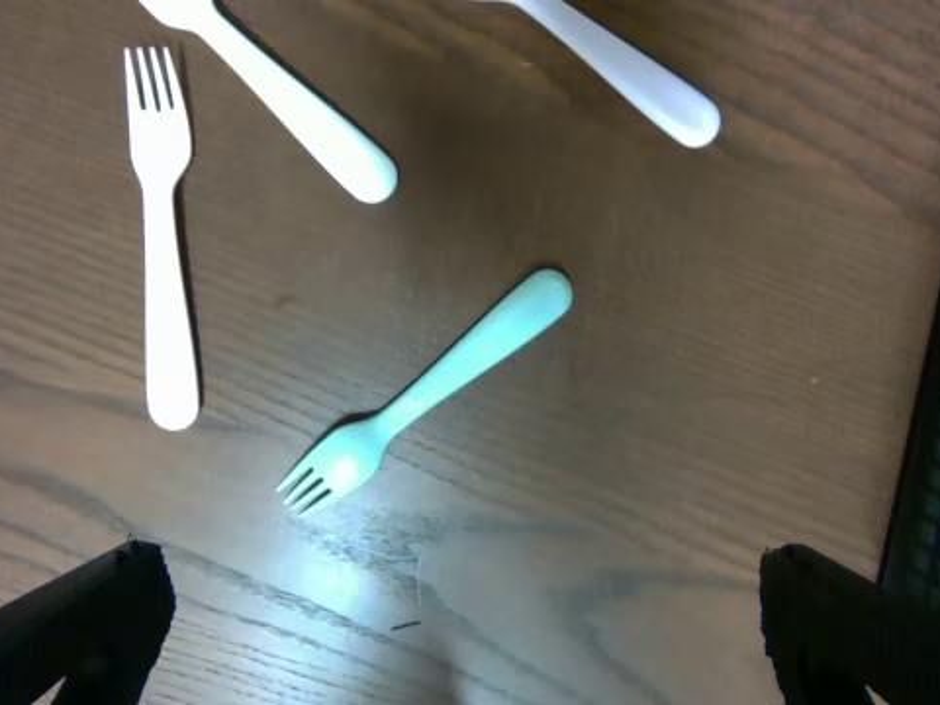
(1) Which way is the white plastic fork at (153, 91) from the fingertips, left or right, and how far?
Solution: left by 13.1 centimetres
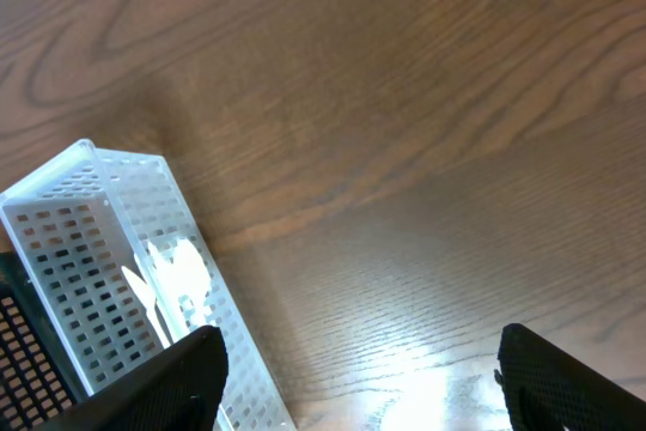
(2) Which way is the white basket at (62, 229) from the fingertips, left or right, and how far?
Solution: left by 28.7 centimetres
